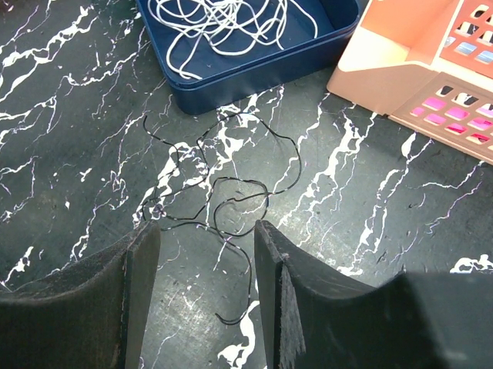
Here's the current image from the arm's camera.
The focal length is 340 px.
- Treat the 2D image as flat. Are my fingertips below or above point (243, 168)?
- The fingertips appear below point (243, 168) in the 2D image.
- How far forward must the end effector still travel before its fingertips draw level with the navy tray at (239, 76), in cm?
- About 18.5 centimeters along the axis.
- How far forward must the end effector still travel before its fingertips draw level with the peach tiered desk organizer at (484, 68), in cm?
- About 21.1 centimeters along the axis.
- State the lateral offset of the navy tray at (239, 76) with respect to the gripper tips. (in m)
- Something like 0.025 meters right.
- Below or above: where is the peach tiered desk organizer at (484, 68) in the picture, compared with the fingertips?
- In the picture, the peach tiered desk organizer at (484, 68) is above the fingertips.
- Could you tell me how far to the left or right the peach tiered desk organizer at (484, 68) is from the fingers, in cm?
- It's 26.7 centimeters right.
